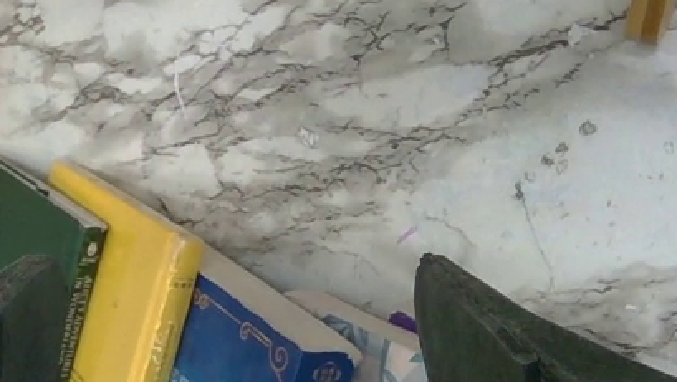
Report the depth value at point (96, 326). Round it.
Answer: approximately 32 cm
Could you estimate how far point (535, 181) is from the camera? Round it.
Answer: approximately 30 cm
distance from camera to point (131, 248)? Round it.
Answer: approximately 31 cm
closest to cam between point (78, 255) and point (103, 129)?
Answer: point (78, 255)
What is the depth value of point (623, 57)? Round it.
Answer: approximately 28 cm
